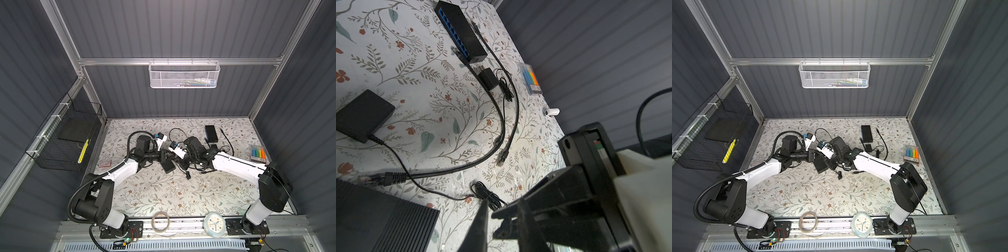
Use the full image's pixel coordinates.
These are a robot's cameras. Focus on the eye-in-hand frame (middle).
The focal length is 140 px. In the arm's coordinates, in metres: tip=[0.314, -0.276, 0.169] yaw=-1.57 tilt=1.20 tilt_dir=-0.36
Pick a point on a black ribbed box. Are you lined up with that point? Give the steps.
Black ribbed box: pixel (356, 218)
Where the gripper would land, going straight down: (502, 207)
Gap right in the picture ≈ -0.069 m
Gap up in the picture ≈ -0.002 m
Picture right, in the arm's axes = (cos(yaw), sin(yaw)) = (cos(-1.57), sin(-1.57)) = (0.001, -1.000)
Picture up, in the arm's axes = (-sin(yaw), cos(yaw)) = (1.000, 0.001)
Move = gap right × picture right + gap up × picture up = -0.069 × (0.001, -1.000) + (-0.002) × (1.000, 0.001) = (-0.002, 0.069) m
Target = tip + move = (0.314, -0.276) + (-0.002, 0.069) = (0.312, -0.207) m
Distance to move = √((-0.002)² + 0.069²) = 0.069 m
Lined up (within 0.02 m)? 0.069 ≥ 0.02, so no
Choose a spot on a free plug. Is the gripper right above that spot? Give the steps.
Free plug: pixel (502, 157)
Where the gripper would land, going straight down: (502, 207)
Gap right in the picture ≈ 0.133 m
Gap up in the picture ≈ 0.114 m
Picture right, in the arm's axes = (cos(yaw), sin(yaw)) = (cos(-1.57), sin(-1.57)) = (0.001, -1.000)
Picture up, in the arm's axes = (-sin(yaw), cos(yaw)) = (1.000, 0.001)
Move = gap right × picture right + gap up × picture up = 0.133 × (0.001, -1.000) + 0.114 × (1.000, 0.001) = (0.114, -0.133) m
Target = tip + move = (0.314, -0.276) + (0.114, -0.133) = (0.428, -0.409) m
Distance to move = √(0.114² + (-0.133)²) = 0.175 m
Lined up (within 0.02 m)? 0.175 ≥ 0.02, so no
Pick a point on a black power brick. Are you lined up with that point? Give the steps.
Black power brick: pixel (360, 115)
Where the gripper would land, going straight down: (502, 207)
Gap right in the picture ≈ -0.104 m
Gap up in the picture ≈ 0.090 m
Picture right, in the arm's axes = (cos(yaw), sin(yaw)) = (cos(-1.57), sin(-1.57)) = (0.001, -1.000)
Picture up, in the arm's axes = (-sin(yaw), cos(yaw)) = (1.000, 0.001)
Move = gap right × picture right + gap up × picture up = -0.104 × (0.001, -1.000) + 0.090 × (1.000, 0.001) = (0.090, 0.104) m
Target = tip + move = (0.314, -0.276) + (0.090, 0.104) = (0.404, -0.172) m
Distance to move = √(0.090² + 0.104²) = 0.138 m
Lined up (within 0.02 m)? 0.138 ≥ 0.02, so no
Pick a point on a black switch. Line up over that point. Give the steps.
Black switch: pixel (460, 32)
Where the gripper would land, going straight down: (502, 207)
Gap right in the picture ≈ -0.031 m
Gap up in the picture ≈ 0.364 m
Picture right, in the arm's axes = (cos(yaw), sin(yaw)) = (cos(-1.57), sin(-1.57)) = (0.001, -1.000)
Picture up, in the arm's axes = (-sin(yaw), cos(yaw)) = (1.000, 0.001)
Move = gap right × picture right + gap up × picture up = -0.031 × (0.001, -1.000) + 0.364 × (1.000, 0.001) = (0.364, 0.031) m
Target = tip + move = (0.314, -0.276) + (0.364, 0.031) = (0.678, -0.245) m
Distance to move = √(0.364² + 0.031²) = 0.365 m
Lined up already (within 0.02 m)? 0.365 ≥ 0.02, so no
